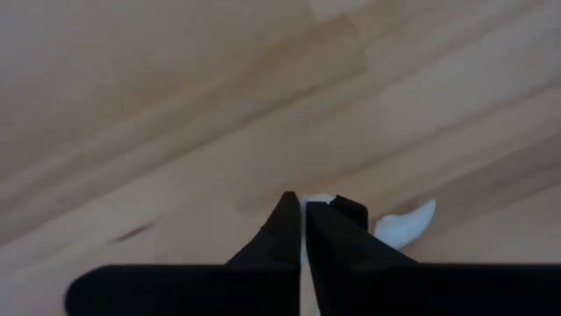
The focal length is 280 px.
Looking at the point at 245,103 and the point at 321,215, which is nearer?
the point at 321,215

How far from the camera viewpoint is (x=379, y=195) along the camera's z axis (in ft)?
0.46

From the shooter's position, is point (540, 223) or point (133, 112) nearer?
point (133, 112)

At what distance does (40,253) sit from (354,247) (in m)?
0.15

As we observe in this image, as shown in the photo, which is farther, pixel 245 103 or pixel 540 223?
pixel 540 223

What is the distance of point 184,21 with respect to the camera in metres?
0.12

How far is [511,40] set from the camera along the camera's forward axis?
12.8cm

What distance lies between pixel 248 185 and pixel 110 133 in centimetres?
6.5

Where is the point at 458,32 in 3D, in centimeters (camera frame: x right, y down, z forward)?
(7.9, -5.7, 12.6)

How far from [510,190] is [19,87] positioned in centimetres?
23.3

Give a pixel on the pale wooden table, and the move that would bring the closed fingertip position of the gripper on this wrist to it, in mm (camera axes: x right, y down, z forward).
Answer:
(176,105), offset (-56, -43, 14)

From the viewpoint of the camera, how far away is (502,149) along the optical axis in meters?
0.14

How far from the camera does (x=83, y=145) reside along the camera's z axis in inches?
4.90

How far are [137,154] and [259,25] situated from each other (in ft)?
0.26

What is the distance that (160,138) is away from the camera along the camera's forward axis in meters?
0.13

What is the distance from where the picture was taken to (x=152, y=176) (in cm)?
13.0

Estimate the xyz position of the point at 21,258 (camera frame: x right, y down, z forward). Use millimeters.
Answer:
(-123, 46, 133)

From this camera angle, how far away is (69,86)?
0.12 m
